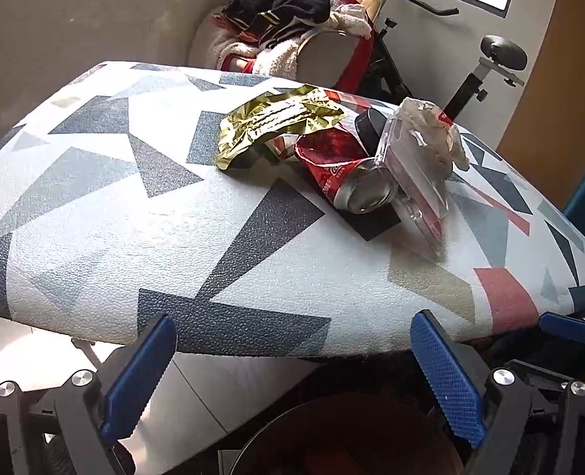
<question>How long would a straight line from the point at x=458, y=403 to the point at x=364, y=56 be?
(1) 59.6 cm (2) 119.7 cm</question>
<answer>2</answer>
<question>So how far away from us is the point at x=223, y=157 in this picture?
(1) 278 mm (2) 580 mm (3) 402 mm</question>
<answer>1</answer>
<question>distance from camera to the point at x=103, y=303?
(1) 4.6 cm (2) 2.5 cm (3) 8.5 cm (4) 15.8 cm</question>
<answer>4</answer>
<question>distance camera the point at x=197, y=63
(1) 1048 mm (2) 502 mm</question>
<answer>1</answer>
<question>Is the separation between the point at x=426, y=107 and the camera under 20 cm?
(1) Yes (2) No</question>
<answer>2</answer>
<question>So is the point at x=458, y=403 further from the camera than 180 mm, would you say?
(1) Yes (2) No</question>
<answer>2</answer>
